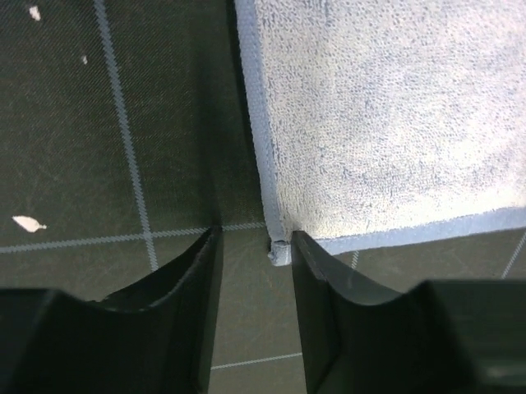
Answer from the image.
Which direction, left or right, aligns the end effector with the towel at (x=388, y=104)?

Right

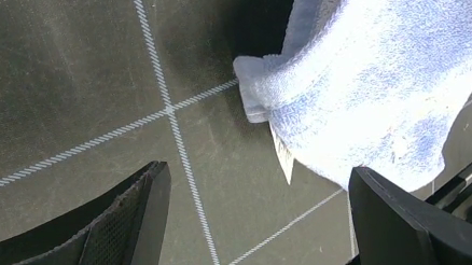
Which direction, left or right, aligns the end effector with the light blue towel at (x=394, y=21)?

Right

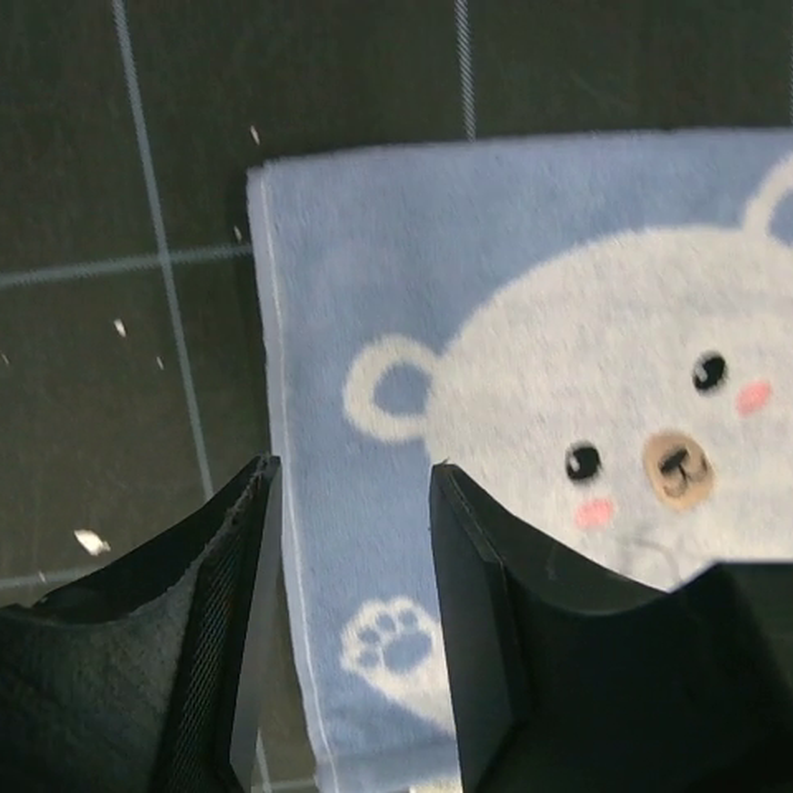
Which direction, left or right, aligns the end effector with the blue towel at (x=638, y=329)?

Right

